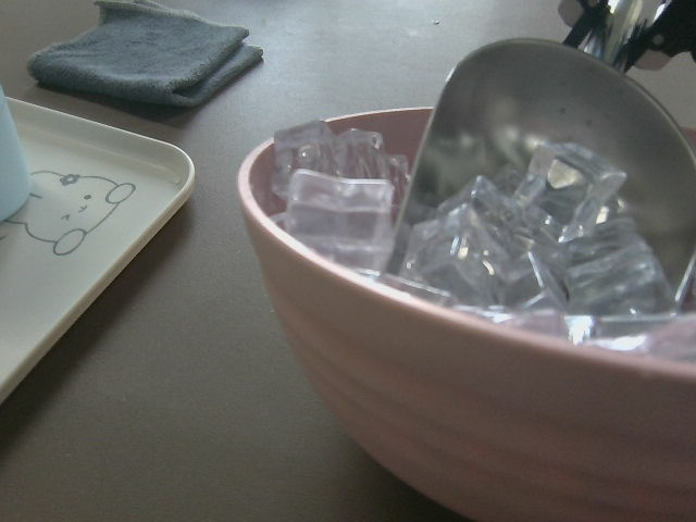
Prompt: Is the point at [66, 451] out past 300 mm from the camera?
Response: no

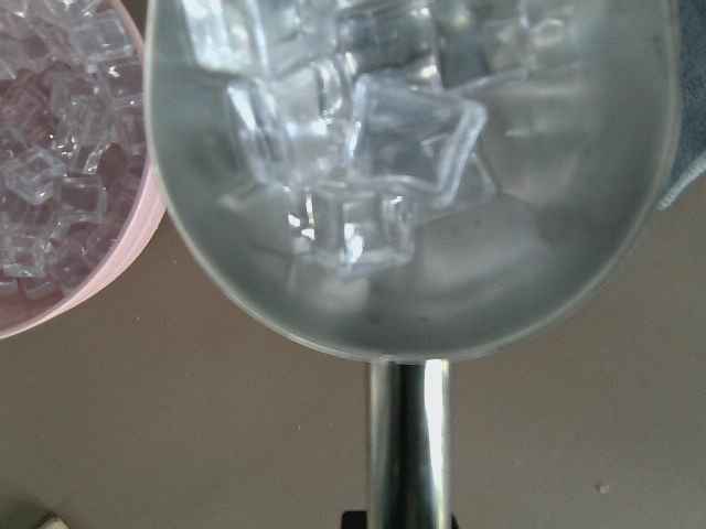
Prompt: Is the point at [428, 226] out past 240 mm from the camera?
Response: no

